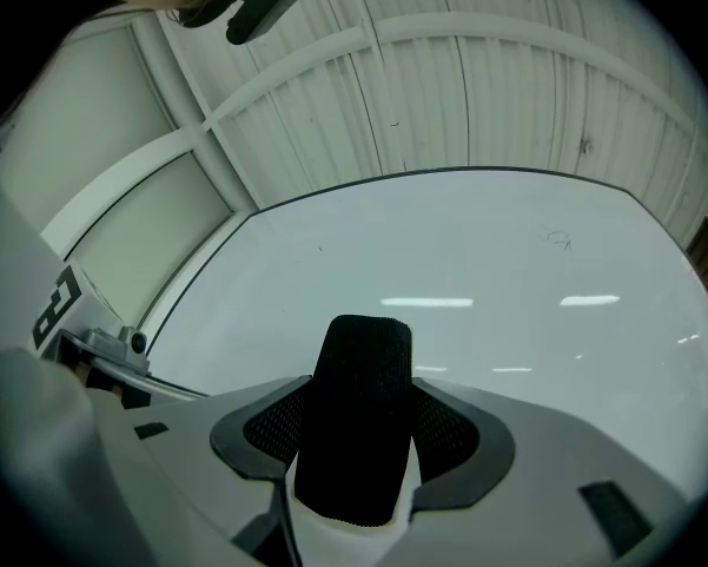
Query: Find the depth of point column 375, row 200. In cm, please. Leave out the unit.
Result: 31.2
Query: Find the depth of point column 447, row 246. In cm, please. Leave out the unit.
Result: 18.2
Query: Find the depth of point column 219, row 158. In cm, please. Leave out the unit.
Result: 122.3
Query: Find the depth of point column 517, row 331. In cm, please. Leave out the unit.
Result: 10.3
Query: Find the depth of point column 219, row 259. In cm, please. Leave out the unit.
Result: 40.8
